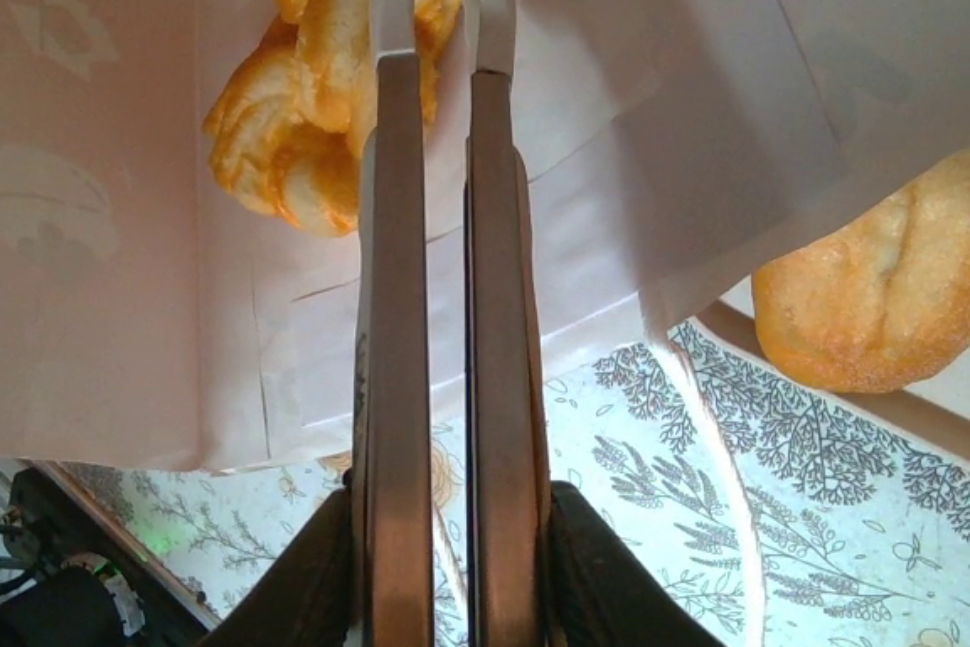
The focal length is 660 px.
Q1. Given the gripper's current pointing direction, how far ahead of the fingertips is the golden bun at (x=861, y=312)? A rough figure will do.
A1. 7 centimeters

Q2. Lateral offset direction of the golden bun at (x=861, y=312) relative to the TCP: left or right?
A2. right

